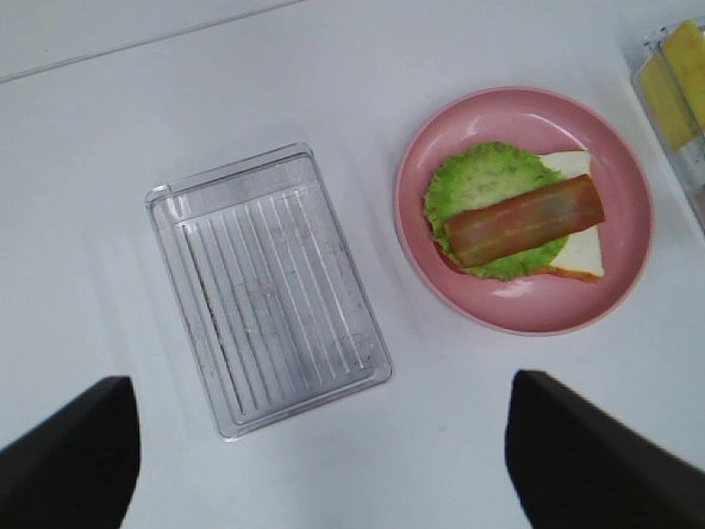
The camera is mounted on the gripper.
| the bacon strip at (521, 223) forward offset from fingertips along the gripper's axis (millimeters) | 341 |
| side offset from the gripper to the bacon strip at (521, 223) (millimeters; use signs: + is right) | 162 |
